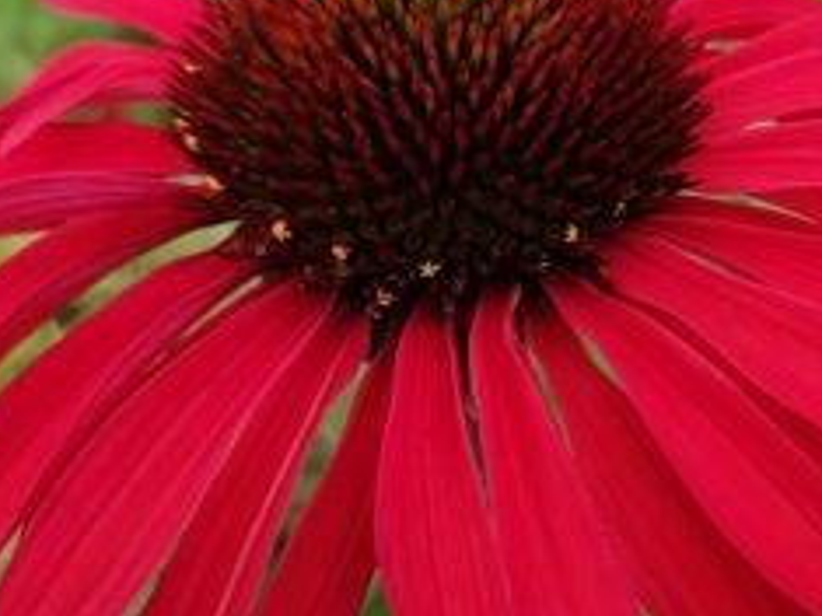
Q: The drooping petal located at <211, 586> from the dark red cone center located at <435, 92>, distance?
A: 42 millimetres
B: 20 millimetres
A: A
